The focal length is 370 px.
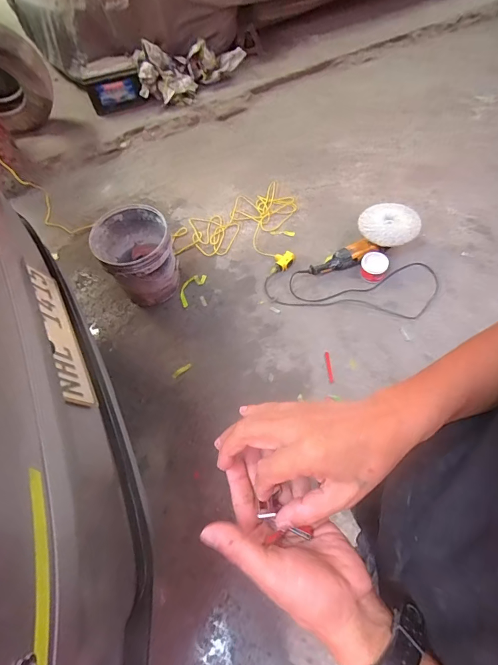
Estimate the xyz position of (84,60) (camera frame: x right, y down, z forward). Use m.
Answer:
(-0.850, -1.399, 1.924)

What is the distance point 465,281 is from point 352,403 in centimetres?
154.4

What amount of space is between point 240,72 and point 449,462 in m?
2.505

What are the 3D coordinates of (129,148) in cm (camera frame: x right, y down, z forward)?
(-64.5, -99.3, 201.3)

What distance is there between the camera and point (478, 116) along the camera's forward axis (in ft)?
6.973

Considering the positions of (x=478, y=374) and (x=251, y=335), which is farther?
(x=251, y=335)

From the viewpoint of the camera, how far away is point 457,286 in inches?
62.10

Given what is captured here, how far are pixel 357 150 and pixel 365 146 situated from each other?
52mm

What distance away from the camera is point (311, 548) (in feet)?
1.046

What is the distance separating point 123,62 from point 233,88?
60.6cm

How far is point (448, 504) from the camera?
30.4 centimetres

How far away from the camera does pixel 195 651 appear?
1.068m

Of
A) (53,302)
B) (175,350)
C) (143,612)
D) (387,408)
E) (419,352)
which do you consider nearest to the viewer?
(387,408)

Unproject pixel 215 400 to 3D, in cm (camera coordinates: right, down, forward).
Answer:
(-12.8, 25.9, 141.6)

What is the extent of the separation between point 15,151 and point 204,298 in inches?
45.96

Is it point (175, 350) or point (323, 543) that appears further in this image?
point (175, 350)

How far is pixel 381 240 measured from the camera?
5.007 ft

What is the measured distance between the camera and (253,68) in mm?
2222

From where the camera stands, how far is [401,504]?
349 millimetres

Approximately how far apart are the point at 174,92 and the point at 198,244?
971 millimetres

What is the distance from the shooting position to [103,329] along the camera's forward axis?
1.549m

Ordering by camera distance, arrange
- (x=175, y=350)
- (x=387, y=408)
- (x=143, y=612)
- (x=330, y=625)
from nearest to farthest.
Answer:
(x=330, y=625), (x=387, y=408), (x=143, y=612), (x=175, y=350)

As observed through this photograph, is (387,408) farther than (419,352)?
No
